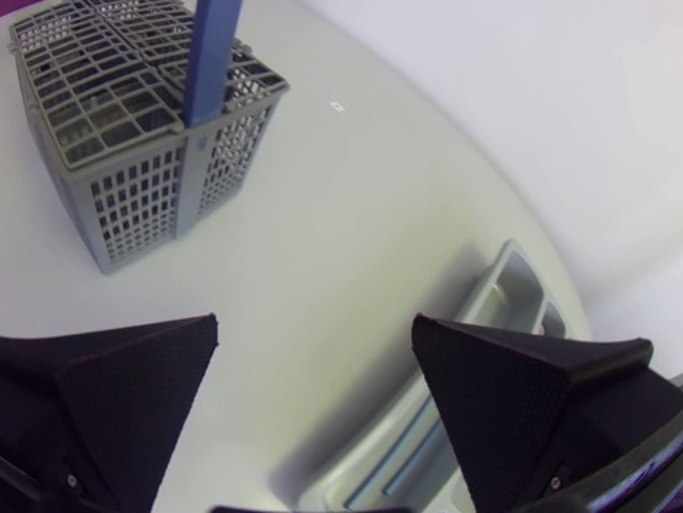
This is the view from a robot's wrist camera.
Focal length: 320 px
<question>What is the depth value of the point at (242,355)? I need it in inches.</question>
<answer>8.5 inches</answer>
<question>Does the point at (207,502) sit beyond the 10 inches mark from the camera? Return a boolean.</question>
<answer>false</answer>
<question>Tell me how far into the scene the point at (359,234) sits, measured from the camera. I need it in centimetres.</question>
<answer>32.1 centimetres</answer>
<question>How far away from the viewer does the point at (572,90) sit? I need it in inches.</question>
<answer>16.4 inches</answer>
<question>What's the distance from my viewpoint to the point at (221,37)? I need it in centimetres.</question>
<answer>10.4 centimetres</answer>
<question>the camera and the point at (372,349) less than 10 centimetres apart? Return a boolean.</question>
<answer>false</answer>
